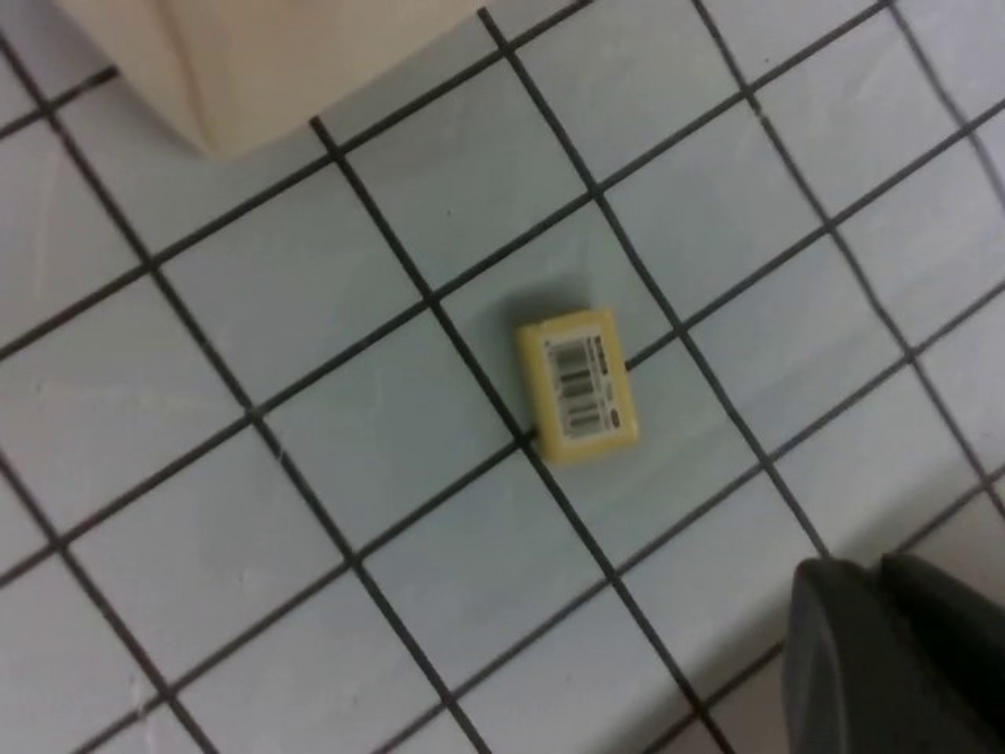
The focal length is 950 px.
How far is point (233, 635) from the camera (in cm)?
22.5
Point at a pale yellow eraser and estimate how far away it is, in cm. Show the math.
Location: (570, 354)
Endpoints: (563, 317), (593, 456)
Span in the image = sqrt((593 - 563)^2 + (456 - 317)^2) = 142 px
Real span: about 3.6 cm
Depth = focal length * real span / span in the image = 950 * 3.6 / 142 = 24.1 cm
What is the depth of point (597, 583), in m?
0.24
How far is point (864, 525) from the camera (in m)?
0.26
